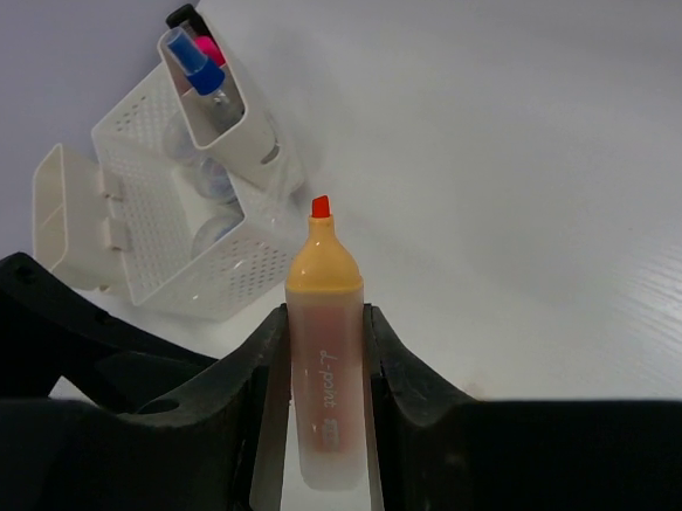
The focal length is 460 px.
- what is distance of the surface at (81, 241) to the camera
a. 64 cm
b. 120 cm
c. 34 cm
d. 223 cm
- c
- Would you say the surface at (68, 361) sits under 8 cm away from the camera?
a. Yes
b. No
- b
- How far do you reckon the surface at (663, 230) is from the surface at (68, 361)?
a. 61 cm
b. 34 cm
c. 18 cm
- b
- In the actual world, the surface at (197, 69) is how far from the surface at (427, 9)?
a. 35 cm
b. 15 cm
c. 23 cm
d. 10 cm
- c
- Looking at this photo, what's the depth of the surface at (663, 230)?
a. 29 cm
b. 56 cm
- a
- Estimate the distance between the camera and the surface at (132, 270).
a. 66 cm
b. 37 cm
- b
